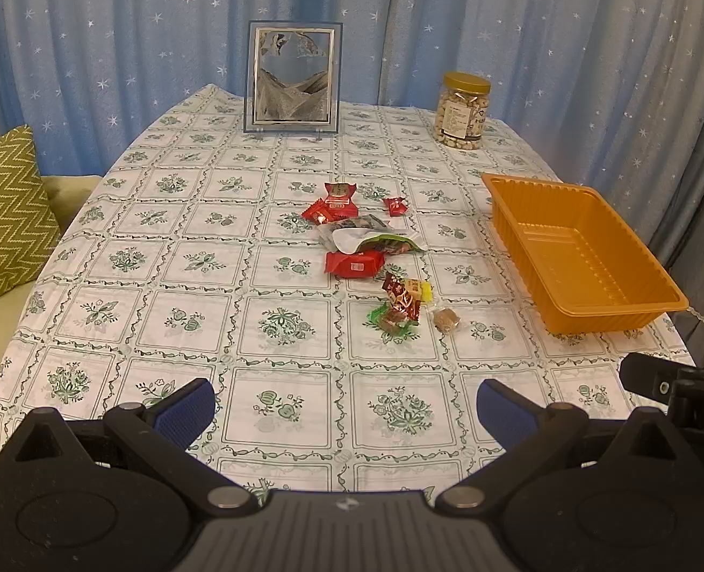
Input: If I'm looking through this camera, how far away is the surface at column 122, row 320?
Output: 0.356 m
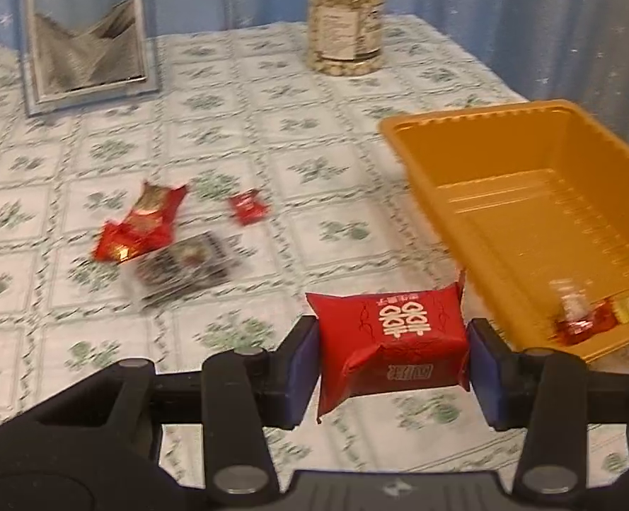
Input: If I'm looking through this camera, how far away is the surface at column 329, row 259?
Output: 0.404 m
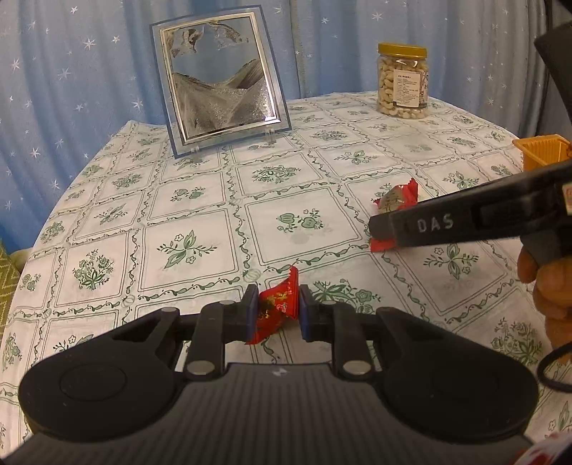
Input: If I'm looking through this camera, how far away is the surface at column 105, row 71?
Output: 0.445 m
